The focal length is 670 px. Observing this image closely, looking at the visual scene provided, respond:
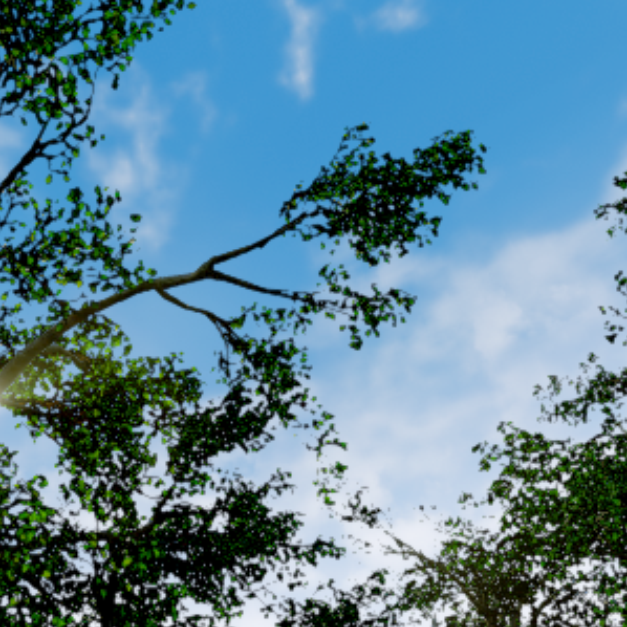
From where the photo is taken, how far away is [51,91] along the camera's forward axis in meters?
14.7

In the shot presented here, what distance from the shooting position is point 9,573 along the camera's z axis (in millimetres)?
11735

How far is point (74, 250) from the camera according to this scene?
14.9 m

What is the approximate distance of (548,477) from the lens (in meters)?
10.5

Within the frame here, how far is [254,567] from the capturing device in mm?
14851

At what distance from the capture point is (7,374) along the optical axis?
19205mm

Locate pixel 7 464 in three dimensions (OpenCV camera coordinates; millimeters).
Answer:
(-6479, 3198, 13239)

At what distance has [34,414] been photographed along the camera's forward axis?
19.7 metres

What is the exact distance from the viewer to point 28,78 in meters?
13.8

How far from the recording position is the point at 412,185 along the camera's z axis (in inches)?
877
